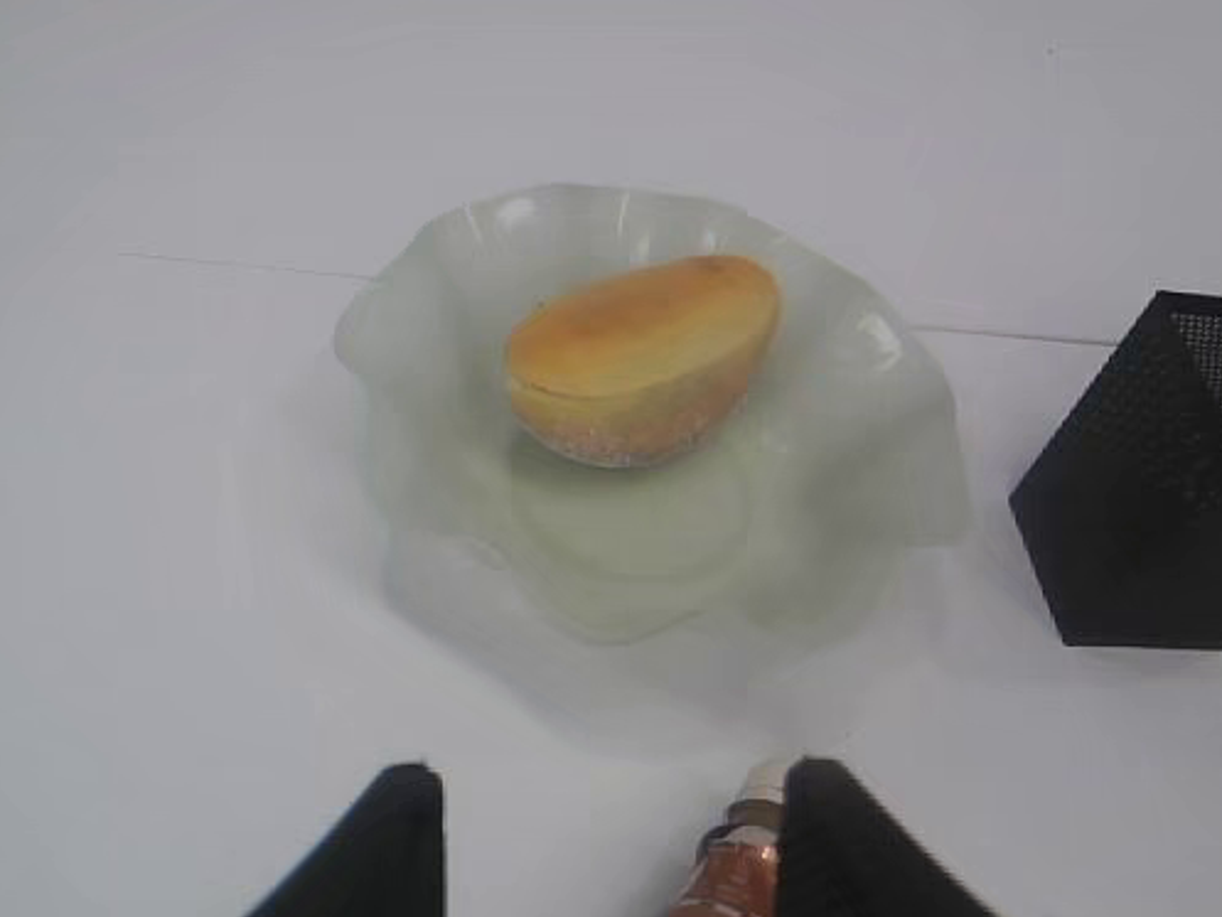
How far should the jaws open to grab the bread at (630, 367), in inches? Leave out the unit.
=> 2.6
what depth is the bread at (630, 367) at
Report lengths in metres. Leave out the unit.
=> 0.405
